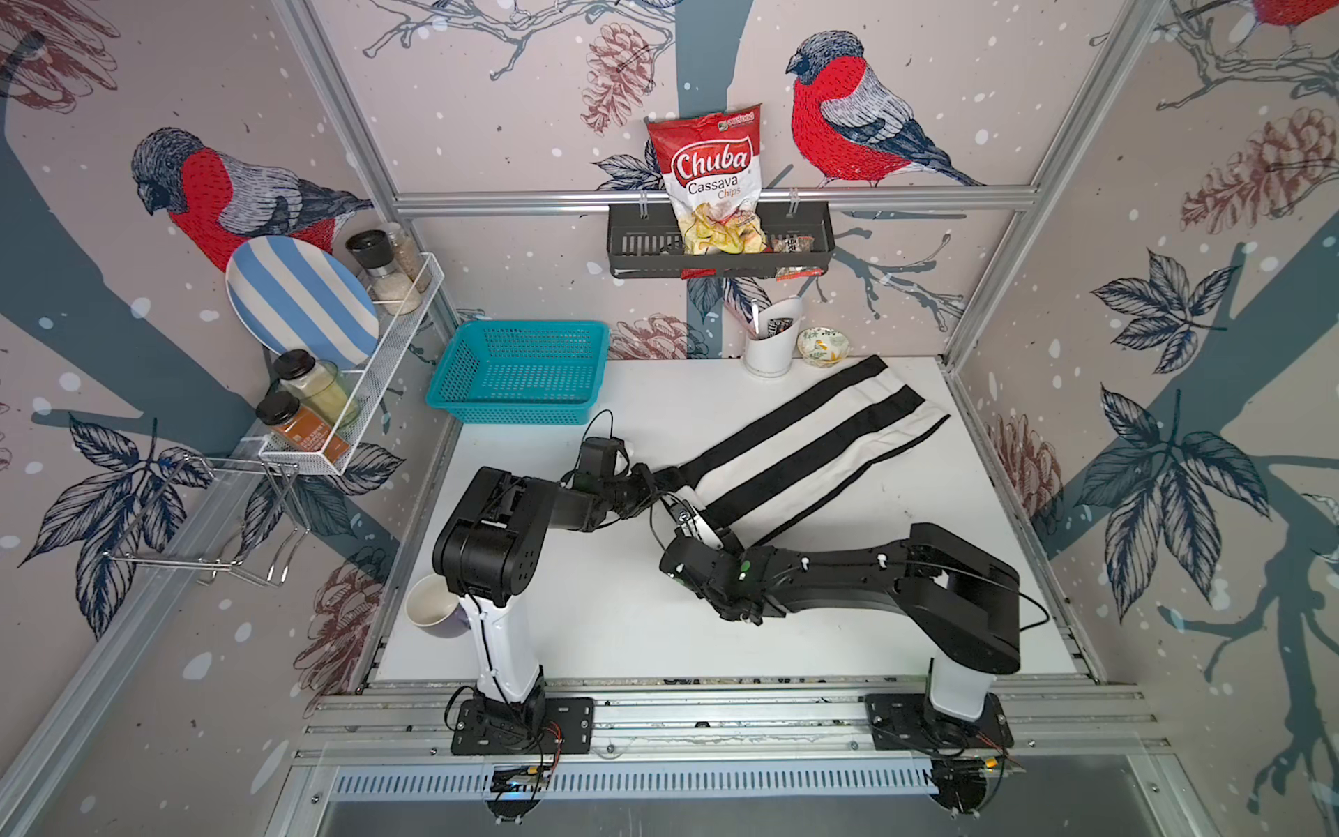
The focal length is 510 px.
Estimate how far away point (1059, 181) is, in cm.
90.3
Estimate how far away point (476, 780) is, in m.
0.71
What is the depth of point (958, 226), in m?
1.03
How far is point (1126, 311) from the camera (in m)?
0.78
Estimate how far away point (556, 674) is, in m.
0.81
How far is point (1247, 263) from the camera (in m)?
0.61
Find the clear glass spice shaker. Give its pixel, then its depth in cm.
(406, 252), 86.5 cm
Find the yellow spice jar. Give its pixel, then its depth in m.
(317, 383), 0.656 m
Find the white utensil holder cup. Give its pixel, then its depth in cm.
(768, 353), 115.9 cm
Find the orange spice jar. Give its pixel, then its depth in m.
(281, 411), 0.599 m
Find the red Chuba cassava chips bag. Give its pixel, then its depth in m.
(710, 160), 0.807 m
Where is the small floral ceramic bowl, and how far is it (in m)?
(818, 345), 1.260 m
